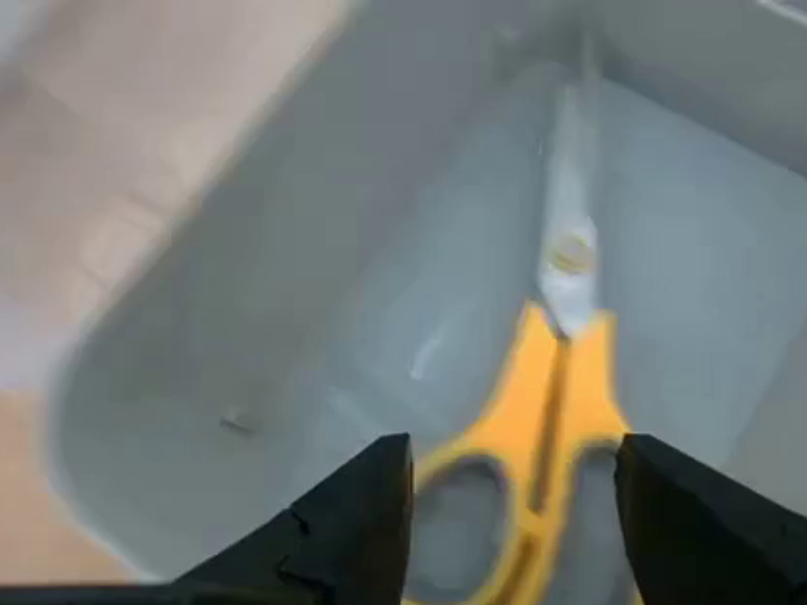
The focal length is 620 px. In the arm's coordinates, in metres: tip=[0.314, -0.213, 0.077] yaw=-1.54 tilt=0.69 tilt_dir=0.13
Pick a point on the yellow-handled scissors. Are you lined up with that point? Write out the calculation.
Yellow-handled scissors: pixel (555, 444)
Where the gripper would land if lowered straight down: (508, 481)
Error right in the image ≈ 0.012 m
Error up in the image ≈ 0.010 m
Image right, in the arm's axes = (cos(yaw), sin(yaw)) = (cos(-1.54), sin(-1.54)) = (0.031, -1.000)
Image up, in the arm's axes = (-sin(yaw), cos(yaw)) = (1.000, 0.031)
Move = error right * image right + error up * image up = 0.012 * (0.031, -1.000) + 0.010 * (1.000, 0.031) = (0.010, -0.012) m
Target = tip + move = (0.314, -0.213) + (0.010, -0.012) = (0.324, -0.225) m
Length of the move = sqrt(0.010^2 + (-0.012)^2) = 0.016 m
Lined up (within 0.02 m)? 0.016 < 0.02, so yes
